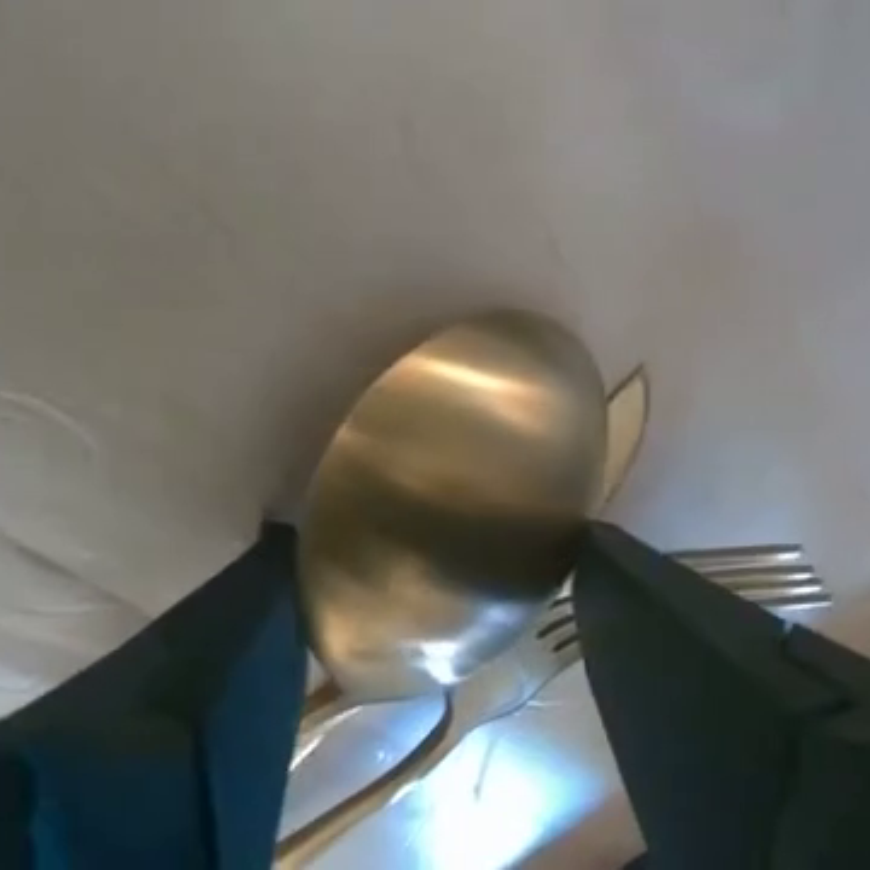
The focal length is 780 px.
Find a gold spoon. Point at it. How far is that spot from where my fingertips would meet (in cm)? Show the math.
Where the fingertips would meet: at (427, 568), depth ≈ 10.9 cm
Gold spoon: at (450, 484), depth ≈ 9.4 cm
Ahead = object depth - fingertip depth = 9.4 - 10.9 = -1.5 cm
Right of the fingertips ≈ 0.1 cm
Down from the fingertips ≈ -1.3 cm
Total distance = √(ahead² + right² + down²) = √((-1.5)² + 0.1² + (-1.3)²) = 2.0 cm
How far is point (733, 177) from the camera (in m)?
0.094
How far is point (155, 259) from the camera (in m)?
0.082
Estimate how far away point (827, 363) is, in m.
0.115
